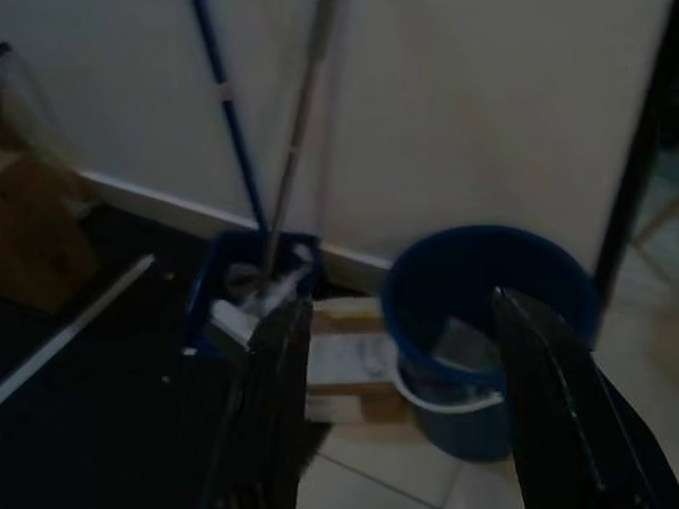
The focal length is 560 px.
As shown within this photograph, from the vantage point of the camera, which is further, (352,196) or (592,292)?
(352,196)

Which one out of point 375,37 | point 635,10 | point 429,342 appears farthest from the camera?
point 429,342

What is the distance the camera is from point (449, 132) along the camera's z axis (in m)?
0.805

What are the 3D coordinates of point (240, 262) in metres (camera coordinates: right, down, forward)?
(-0.211, 0.016, 1.202)

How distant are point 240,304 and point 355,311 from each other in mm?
274

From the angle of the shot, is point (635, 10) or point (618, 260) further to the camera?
point (618, 260)

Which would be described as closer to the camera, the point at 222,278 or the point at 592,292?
the point at 592,292

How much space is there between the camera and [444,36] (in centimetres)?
70.7

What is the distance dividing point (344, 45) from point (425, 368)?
463 millimetres

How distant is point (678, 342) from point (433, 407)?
1.750ft

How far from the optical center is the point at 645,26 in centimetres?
59.0

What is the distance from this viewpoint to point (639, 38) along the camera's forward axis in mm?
602

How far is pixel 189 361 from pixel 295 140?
20.02 inches

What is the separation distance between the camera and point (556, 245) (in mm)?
813

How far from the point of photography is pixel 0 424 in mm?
1033

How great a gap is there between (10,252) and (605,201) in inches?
41.36

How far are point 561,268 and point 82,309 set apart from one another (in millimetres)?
967

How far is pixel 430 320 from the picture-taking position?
36.95 inches

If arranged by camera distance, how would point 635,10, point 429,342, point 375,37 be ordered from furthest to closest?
point 429,342
point 375,37
point 635,10

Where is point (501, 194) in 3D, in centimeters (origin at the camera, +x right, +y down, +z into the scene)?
(24.8, -9.1, 83.8)

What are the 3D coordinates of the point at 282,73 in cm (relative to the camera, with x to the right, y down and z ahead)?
(-8.9, -28.7, 87.8)

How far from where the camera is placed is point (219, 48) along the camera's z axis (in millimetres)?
906

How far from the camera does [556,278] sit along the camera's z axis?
2.712ft
